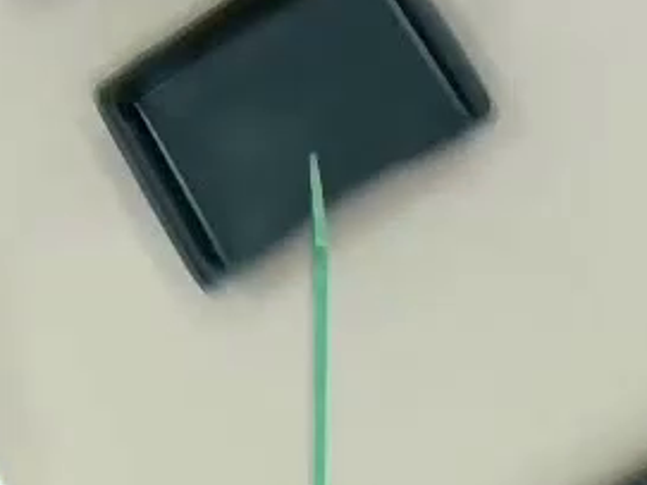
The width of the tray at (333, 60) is 13 cm.
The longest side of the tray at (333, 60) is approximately 19 cm.
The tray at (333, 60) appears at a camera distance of 48 cm.
